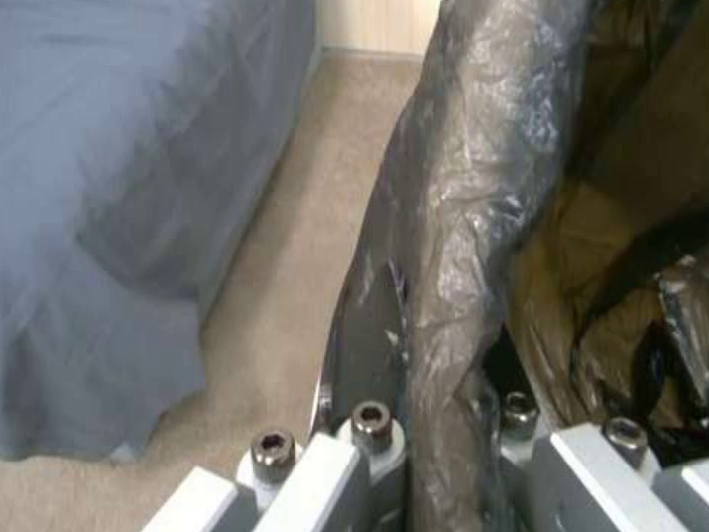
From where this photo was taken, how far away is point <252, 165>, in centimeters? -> Depth: 63.3 cm.
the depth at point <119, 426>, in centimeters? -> About 43.4 cm.
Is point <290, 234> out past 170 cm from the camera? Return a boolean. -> false
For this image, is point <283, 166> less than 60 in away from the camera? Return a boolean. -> true
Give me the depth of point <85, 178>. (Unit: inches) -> Estimated at 15.4 in.
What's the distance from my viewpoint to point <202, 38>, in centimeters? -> Approximately 52.9 cm.
